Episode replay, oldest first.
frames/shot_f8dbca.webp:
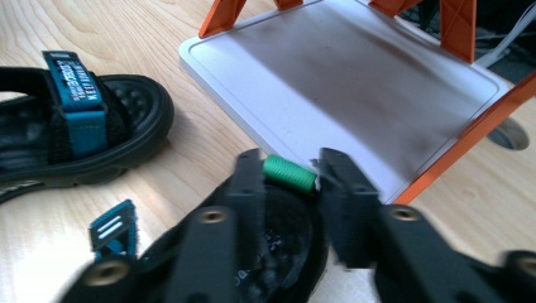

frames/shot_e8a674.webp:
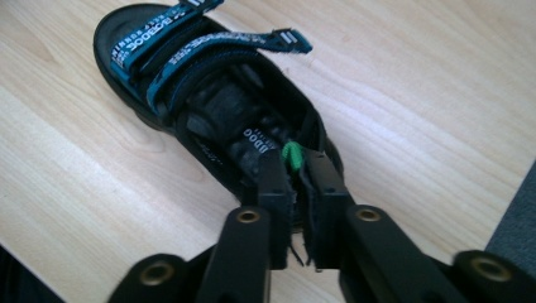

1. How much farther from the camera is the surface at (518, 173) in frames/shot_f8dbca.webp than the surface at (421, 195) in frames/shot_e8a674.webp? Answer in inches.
1.7 inches
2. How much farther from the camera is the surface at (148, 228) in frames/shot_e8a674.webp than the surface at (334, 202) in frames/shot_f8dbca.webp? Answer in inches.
4.1 inches
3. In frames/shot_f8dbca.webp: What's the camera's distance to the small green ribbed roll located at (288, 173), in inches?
Approx. 4.3 inches
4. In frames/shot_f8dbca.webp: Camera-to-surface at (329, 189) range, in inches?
Approx. 3.5 inches
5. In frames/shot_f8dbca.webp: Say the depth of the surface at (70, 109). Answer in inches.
Approx. 5.8 inches
